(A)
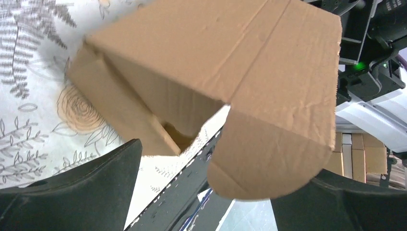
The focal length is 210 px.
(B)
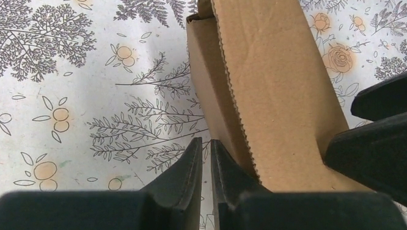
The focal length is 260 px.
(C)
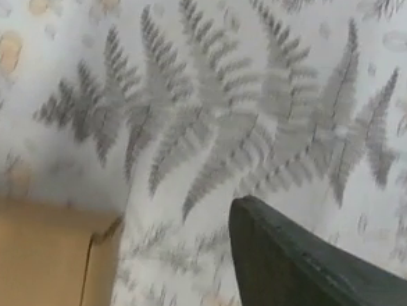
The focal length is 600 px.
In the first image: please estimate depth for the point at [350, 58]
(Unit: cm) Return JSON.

{"estimate_cm": 22.8}

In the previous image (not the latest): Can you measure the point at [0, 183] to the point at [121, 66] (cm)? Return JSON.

{"estimate_cm": 10.3}

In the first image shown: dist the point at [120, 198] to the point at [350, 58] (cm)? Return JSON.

{"estimate_cm": 26.3}

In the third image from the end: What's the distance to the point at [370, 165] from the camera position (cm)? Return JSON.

{"estimate_cm": 66.5}

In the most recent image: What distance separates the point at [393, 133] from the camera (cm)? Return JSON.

{"estimate_cm": 27.1}

